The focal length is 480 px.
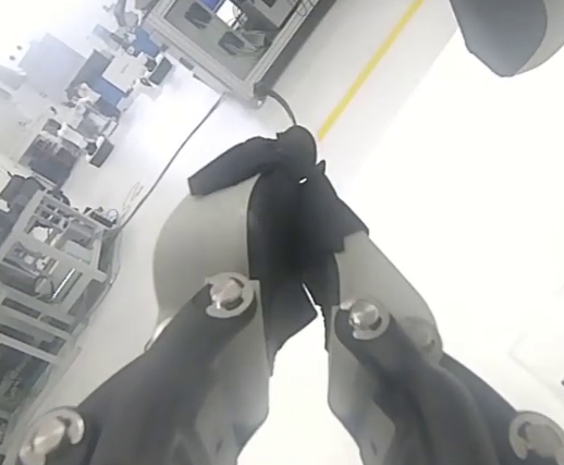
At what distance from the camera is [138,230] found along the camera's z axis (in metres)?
3.970

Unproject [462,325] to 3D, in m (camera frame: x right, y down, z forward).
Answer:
(0.121, 0.059, 0.326)

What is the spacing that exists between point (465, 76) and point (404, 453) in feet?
1.527

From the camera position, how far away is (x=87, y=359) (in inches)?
130.10

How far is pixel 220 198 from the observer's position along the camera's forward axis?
0.116 m

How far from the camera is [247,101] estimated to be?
3004 millimetres

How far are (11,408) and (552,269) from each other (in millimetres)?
4178

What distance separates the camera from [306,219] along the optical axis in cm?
12.0

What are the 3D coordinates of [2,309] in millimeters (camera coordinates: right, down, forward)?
(-1941, 506, 3538)

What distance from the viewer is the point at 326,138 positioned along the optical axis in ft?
6.918

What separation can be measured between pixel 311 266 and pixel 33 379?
419.7 cm

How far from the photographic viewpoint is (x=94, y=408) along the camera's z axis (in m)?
0.082

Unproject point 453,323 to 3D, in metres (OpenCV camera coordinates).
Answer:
(0.118, 0.060, 0.334)

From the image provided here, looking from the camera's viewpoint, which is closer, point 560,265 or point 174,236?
point 174,236

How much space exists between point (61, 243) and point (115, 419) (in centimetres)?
429.1

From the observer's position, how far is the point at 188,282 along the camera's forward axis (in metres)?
0.107

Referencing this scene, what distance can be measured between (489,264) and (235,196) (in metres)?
0.269

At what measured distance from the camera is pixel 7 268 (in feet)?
12.266

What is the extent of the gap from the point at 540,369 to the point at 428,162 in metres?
0.224
